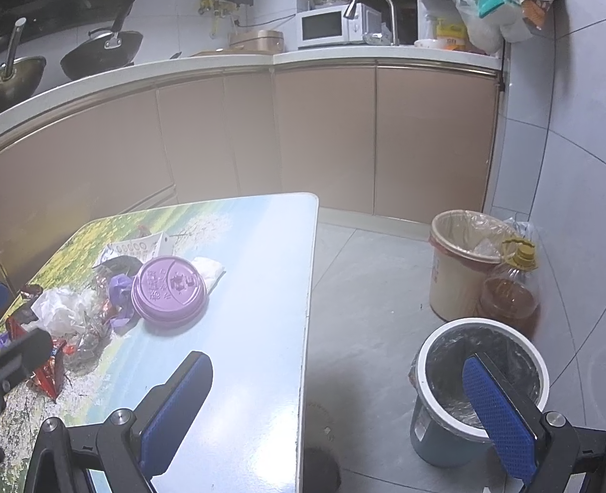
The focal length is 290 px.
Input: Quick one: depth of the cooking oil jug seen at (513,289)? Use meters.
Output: 0.567 meters
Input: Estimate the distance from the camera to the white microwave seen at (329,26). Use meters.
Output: 1.324 meters
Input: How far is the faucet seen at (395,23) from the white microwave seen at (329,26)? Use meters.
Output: 0.419 meters
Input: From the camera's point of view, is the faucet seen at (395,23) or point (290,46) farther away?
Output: point (290,46)
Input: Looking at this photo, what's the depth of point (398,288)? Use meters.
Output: 0.964 meters
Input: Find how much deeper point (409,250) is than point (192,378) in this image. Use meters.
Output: 1.059 meters
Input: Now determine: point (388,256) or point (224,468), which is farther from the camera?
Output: point (388,256)
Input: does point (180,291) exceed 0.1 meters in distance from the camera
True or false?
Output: true
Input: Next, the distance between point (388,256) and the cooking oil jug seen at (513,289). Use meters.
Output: 0.589 meters
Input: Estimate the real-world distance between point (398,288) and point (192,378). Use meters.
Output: 0.951 meters
